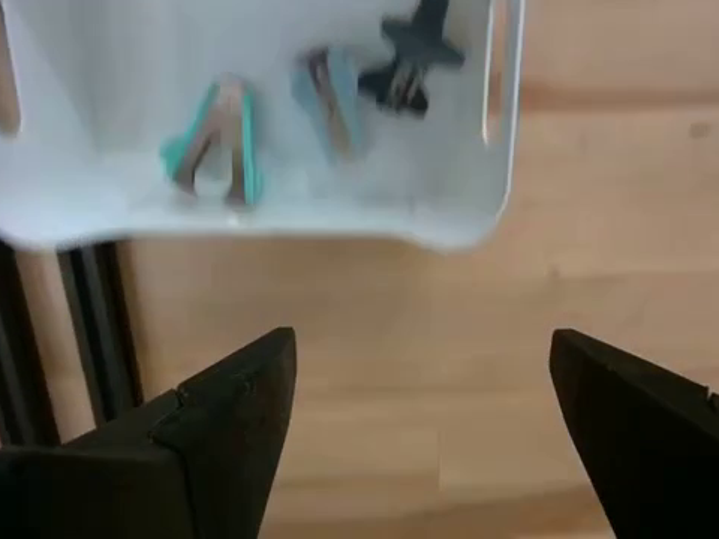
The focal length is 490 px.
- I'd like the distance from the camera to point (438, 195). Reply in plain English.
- I'd estimate 26.2 centimetres.
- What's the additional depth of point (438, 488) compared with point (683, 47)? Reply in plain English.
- Point (438, 488) is farther by 6.0 centimetres.
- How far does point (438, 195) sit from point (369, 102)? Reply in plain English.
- 6.0 centimetres or so.
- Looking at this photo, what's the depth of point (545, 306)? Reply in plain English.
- About 27.8 centimetres from the camera.
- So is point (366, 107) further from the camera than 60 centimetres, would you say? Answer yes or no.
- No.
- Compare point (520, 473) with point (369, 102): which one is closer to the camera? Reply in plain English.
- Going with point (369, 102).
